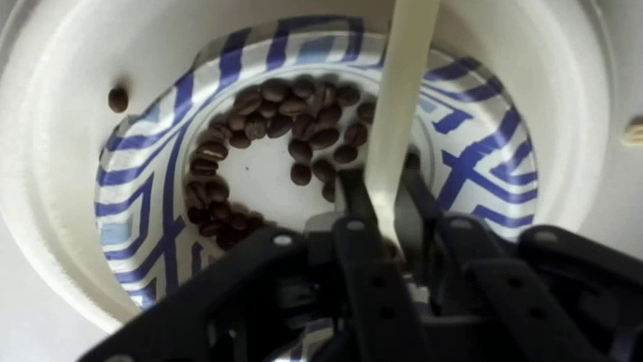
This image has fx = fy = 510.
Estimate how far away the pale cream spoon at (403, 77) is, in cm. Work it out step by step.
True size ≈ 1.0 cm
Opposite edges: (381, 74), (420, 81)
Size in pixels = √((420 - 381)² + (81 - 74)²) = 40 px
Depth = focal length × true size / size in pixels = 510 × 1.0 / 40 = 12.8 cm
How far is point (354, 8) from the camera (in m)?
0.167
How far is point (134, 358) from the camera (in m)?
0.085
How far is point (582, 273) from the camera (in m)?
0.109
